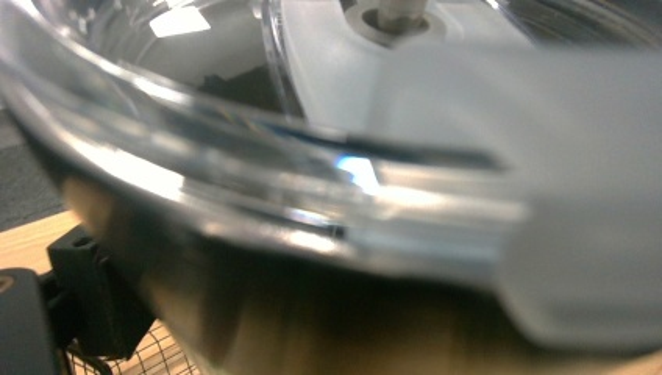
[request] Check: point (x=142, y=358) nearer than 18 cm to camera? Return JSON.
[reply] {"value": false}
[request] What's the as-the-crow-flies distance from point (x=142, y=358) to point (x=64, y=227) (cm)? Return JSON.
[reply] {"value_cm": 15.4}
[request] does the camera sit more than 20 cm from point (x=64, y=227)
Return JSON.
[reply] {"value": true}
